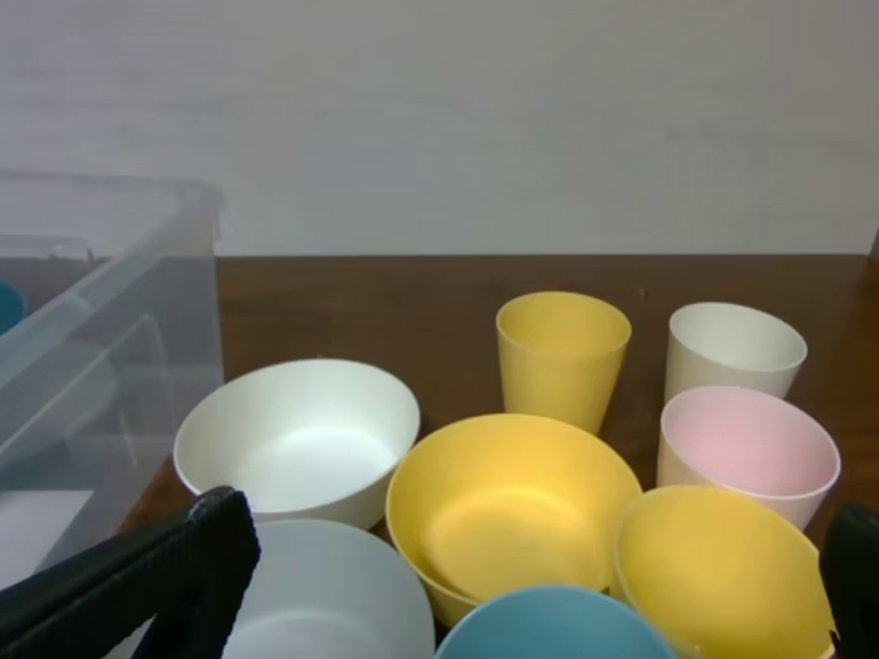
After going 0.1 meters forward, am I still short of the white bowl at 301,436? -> Yes.
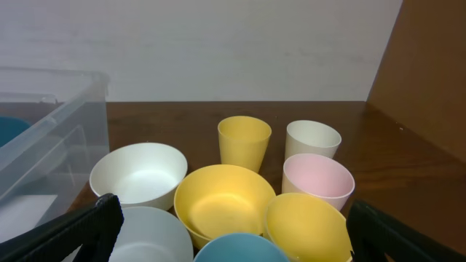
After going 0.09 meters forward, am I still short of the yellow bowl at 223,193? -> Yes.
